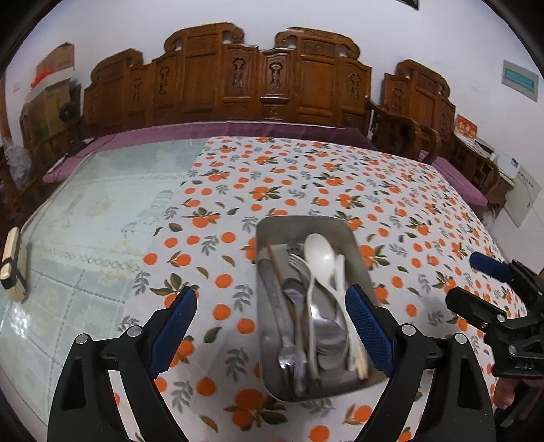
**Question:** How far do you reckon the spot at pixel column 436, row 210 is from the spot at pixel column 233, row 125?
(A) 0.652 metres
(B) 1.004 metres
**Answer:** (B)

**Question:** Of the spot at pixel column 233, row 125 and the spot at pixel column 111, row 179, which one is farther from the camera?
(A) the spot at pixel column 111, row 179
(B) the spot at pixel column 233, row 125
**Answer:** (B)

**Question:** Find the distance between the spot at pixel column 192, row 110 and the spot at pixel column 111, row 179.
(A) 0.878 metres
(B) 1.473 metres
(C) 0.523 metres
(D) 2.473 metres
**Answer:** (A)

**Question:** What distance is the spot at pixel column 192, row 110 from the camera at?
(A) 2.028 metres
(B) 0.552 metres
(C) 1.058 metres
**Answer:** (C)

